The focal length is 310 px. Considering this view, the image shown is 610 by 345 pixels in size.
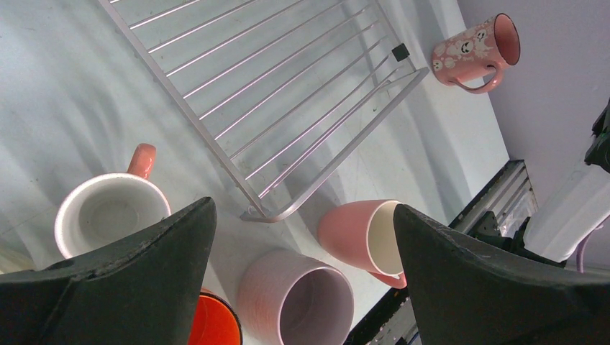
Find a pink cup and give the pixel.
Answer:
(363,233)

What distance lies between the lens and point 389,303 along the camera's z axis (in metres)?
0.47

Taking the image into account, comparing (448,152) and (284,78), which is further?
(448,152)

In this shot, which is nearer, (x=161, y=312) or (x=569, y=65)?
(x=161, y=312)

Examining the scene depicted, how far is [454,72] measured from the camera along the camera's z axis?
55.1 cm

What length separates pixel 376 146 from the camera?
0.48m

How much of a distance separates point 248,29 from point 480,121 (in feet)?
1.74

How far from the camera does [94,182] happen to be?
20.4 centimetres

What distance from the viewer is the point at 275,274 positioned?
303 mm

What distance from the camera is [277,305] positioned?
0.27m

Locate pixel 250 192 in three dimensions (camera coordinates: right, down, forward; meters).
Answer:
(-0.051, 0.018, 0.284)

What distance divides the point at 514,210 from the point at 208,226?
76.7 centimetres

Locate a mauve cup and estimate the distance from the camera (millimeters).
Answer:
(298, 302), 372 millimeters

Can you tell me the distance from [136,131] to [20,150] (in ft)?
0.28

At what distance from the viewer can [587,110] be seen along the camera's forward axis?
616 mm

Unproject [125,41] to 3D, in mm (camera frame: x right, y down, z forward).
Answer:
(-177, -130, 300)

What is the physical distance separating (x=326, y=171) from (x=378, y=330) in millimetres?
278

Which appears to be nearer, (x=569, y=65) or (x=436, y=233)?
(x=436, y=233)

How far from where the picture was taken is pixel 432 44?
58.8cm
